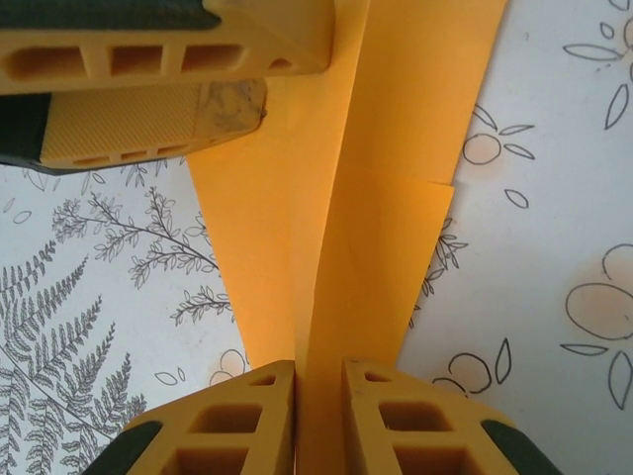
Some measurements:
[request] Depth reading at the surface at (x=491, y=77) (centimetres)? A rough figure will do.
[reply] 10
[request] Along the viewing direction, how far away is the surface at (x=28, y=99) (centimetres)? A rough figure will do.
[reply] 10
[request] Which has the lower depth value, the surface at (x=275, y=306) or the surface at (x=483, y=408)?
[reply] surface at (x=483, y=408)
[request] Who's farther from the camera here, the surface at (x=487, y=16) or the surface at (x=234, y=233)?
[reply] surface at (x=234, y=233)
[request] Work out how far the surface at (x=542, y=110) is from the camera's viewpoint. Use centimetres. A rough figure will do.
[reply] 9
